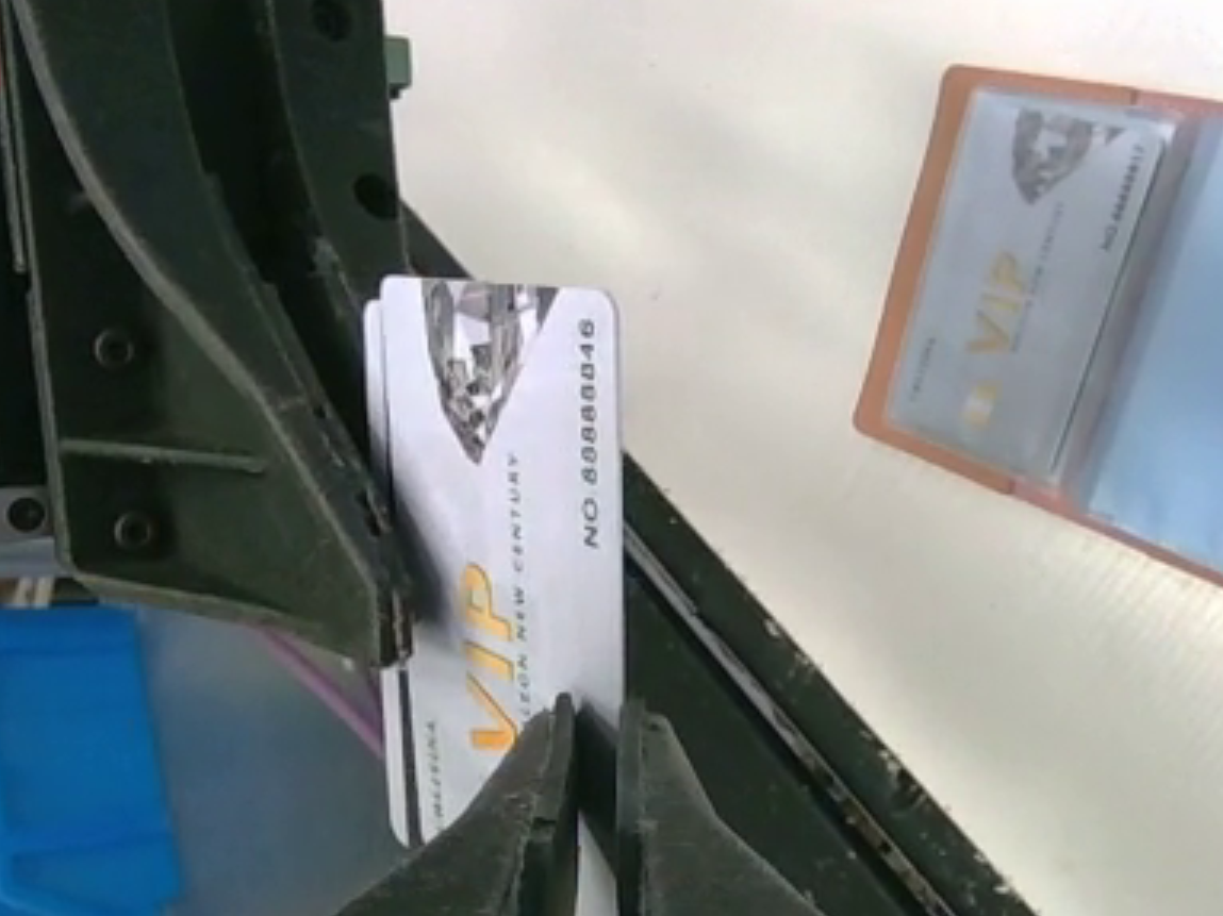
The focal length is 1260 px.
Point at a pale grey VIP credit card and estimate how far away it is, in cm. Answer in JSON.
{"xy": [1045, 196], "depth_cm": 31.6}
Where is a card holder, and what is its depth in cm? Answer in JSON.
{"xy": [1138, 276], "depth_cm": 29.8}
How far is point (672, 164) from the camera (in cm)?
43.8
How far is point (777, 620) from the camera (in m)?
0.403
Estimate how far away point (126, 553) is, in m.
0.197
